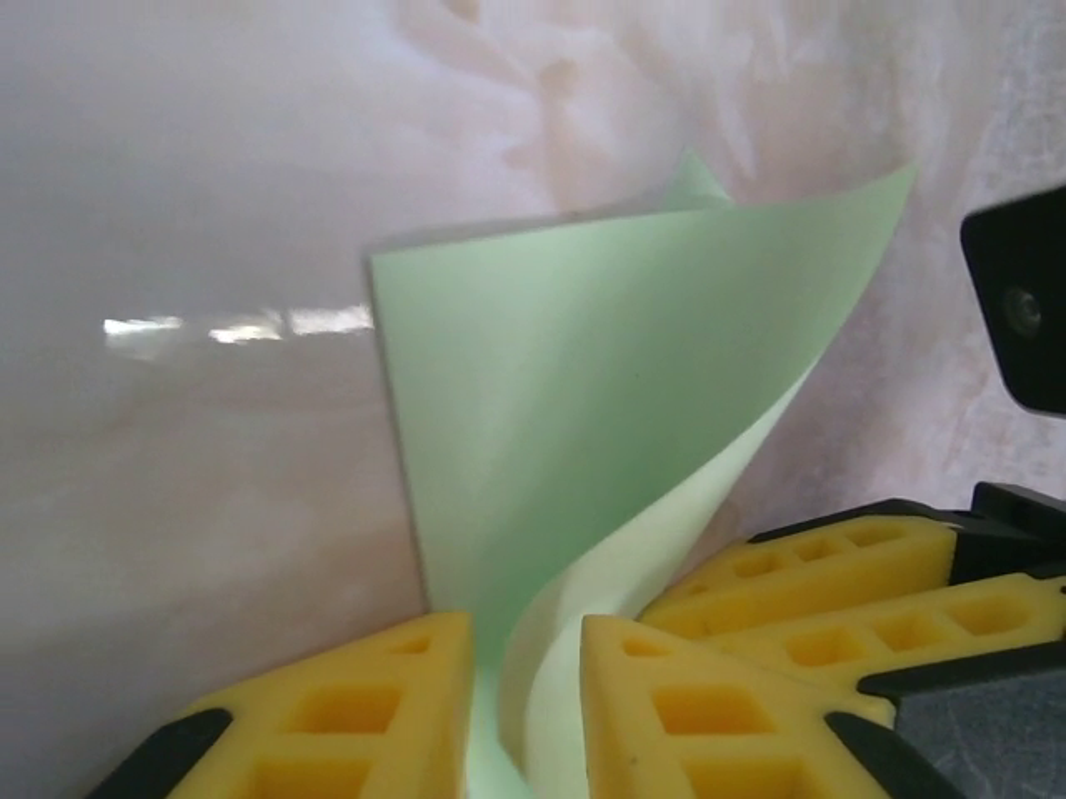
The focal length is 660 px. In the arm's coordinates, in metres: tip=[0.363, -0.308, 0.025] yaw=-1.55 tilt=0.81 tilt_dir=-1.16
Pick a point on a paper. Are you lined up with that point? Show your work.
Paper: pixel (593, 373)
Where the gripper would land if lowered vertically: (500, 629)
Gap right in the picture ≈ 0.019 m
Gap up in the picture ≈ 0.037 m
Picture right, in the arm's axes = (cos(yaw), sin(yaw)) = (cos(-1.55), sin(-1.55)) = (0.021, -1.000)
Picture up, in the arm's axes = (-sin(yaw), cos(yaw)) = (1.000, 0.021)
Move = gap right × picture right + gap up × picture up = 0.019 × (0.021, -1.000) + 0.037 × (1.000, 0.021) = (0.037, -0.018) m
Target = tip + move = (0.363, -0.308) + (0.037, -0.018) = (0.400, -0.326) m
Length of the move = √(0.037² + (-0.018)²) = 0.041 m
Lined up (within 0.02 m)? 0.041 ≥ 0.02, so no
